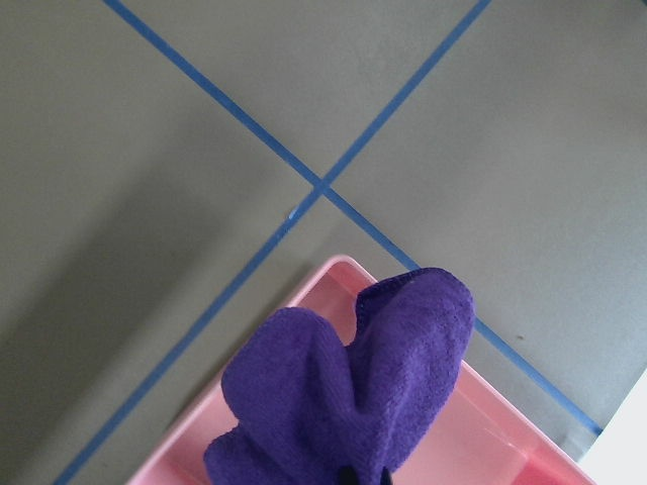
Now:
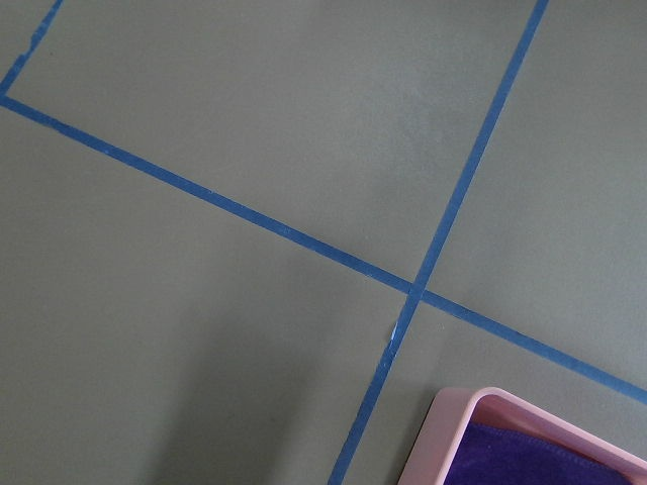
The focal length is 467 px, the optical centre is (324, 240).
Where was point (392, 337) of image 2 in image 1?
[290, 217]
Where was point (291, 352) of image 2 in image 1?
[203, 204]
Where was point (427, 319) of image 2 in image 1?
[323, 211]
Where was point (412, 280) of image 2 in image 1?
[322, 176]
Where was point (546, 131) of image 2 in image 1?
[469, 90]
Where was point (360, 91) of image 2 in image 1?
[327, 1]
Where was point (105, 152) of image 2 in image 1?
out of view
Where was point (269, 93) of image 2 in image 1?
out of view
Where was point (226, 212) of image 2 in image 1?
[179, 69]
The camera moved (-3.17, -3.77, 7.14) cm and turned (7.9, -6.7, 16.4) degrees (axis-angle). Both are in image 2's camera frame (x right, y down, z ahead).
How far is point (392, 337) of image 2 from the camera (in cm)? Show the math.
Match in image 1: (290, 217)
Lens distortion: small
With the camera's turn undone = (290, 217) rotated by (-7.9, 6.7, -16.4) degrees = (348, 283)
Parallax in y = 283 - 337 = -54 px
Pixels from centre = 283 - 240 = 43 px
Depth = (focal length * move down - pixels from centre * move ahead) / parallax = (467 * (-3.77) - 43 * 7.14) / (-54) = (-1760.59 - 307.02) / (-54) = -2067.61 / (-54) = 38.3 cm
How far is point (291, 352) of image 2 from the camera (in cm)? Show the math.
Match in image 1: (203, 204)
Lens distortion: small
With the camera's turn undone = (203, 204) rotated by (-7.9, 6.7, -16.4) degrees = (263, 295)
Parallax in y = 295 - 352 = -57 px
Pixels from centre = 295 - 240 = 55 px
Depth = (focal length * move down - pixels from centre * move ahead) / parallax = (467 * (-3.77) - 55 * 7.14) / (-57) = (-1760.59 - 392.7) / (-57) = -2153.29 / (-57) = 37.8 cm
